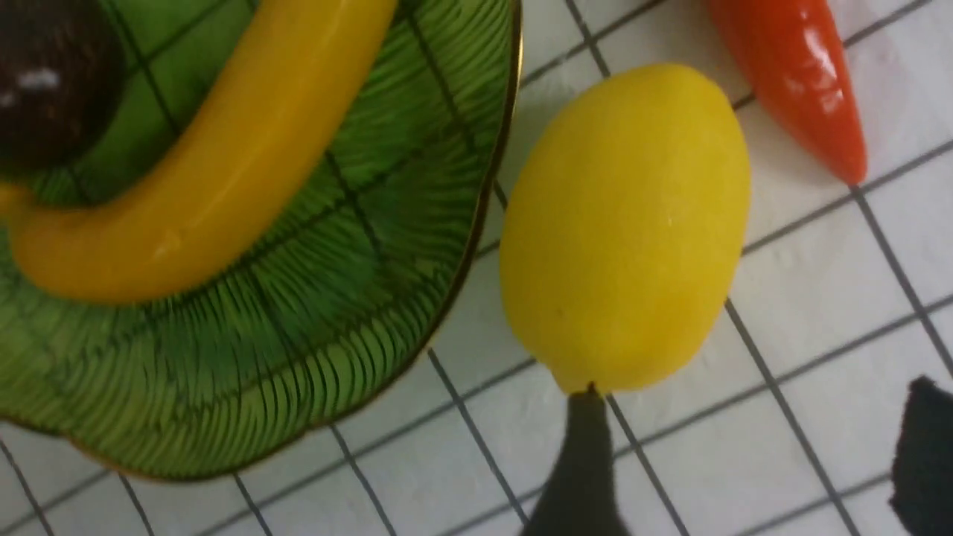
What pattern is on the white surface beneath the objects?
a grid of dark lines
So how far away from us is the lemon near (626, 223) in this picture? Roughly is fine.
around 17 cm
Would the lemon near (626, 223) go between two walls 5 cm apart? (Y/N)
N
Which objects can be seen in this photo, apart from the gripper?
lemon, banana, red pepper, dark round fruit, green dish
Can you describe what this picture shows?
A yellow lemon and a shiny red pepper lie on a white surface with dark grid lines, beside a green glassy dish holding a banana and a dark round fruit, with dark gripper tips at the bottom and right edges.
